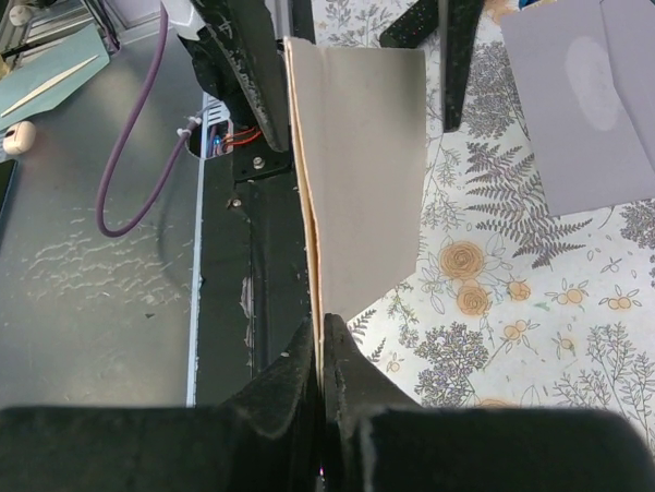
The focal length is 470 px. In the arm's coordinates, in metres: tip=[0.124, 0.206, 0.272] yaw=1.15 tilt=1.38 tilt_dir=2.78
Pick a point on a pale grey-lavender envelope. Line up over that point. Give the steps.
Pale grey-lavender envelope: at (592, 160)
Going straight down, the gripper lands at: (418, 445)
Gap right in the image ≈ 0.182 m
Gap up in the image ≈ 0.237 m
Image right, in the arm's axes = (cos(yaw), sin(yaw)) = (cos(1.15), sin(1.15)) = (0.408, 0.913)
Image up, in the arm's axes = (-sin(yaw), cos(yaw)) = (-0.913, 0.408)
Move = gap right · image right + gap up · image up = 0.182 · (0.408, 0.913) + 0.237 · (-0.913, 0.408) = (-0.142, 0.263) m
New position = tip + move = (0.124, 0.206) + (-0.142, 0.263) = (-0.018, 0.469) m
Distance to move = √((-0.142)² + 0.263²) = 0.299 m
Lined up before moving (within 0.02 m)? 0.299 ≥ 0.02, so no
